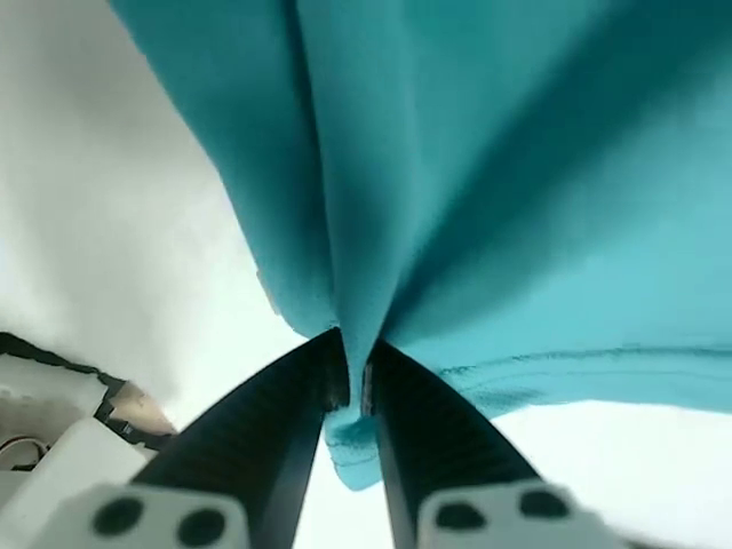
The teal shirt at (458, 172) is how far from the camera (metres)? 0.131 metres
How far is the point at (352, 254) from me, looking through this camera (metres)? 0.137 metres
Distance, the point at (474, 343) to the teal shirt at (458, 172) (metres)? 0.051 metres
camera distance: the point at (94, 256) less than the point at (546, 280)? Reply YES or NO. NO
Not the pixel distance, the real one: how far is the point at (472, 253) from the point at (549, 468) (metres)? 0.106 metres
Work out how far the point at (474, 343) is from the camera's viewpoint. Measure in metres. 0.151 metres
